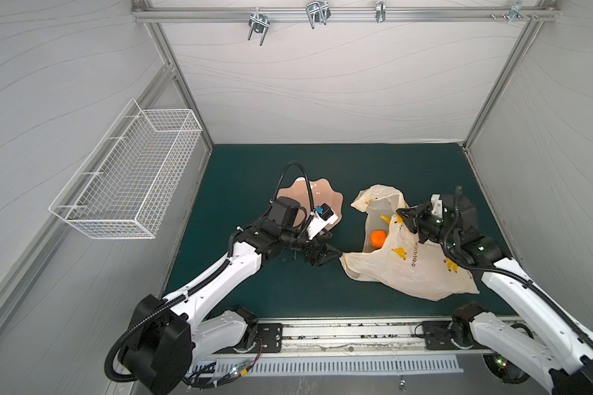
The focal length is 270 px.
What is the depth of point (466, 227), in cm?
58.7
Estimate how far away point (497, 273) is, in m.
0.519
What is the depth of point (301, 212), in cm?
65.9
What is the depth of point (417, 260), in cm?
72.4
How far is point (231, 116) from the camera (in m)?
1.153
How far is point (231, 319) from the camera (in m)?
0.620
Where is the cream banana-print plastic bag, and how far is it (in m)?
(395, 255), 0.733 m
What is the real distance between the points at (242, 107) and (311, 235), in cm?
65.7
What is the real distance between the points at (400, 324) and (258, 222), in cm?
51.5
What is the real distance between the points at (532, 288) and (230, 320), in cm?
61.2
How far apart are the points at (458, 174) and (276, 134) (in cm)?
81.3
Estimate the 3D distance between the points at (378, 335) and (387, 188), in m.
0.421
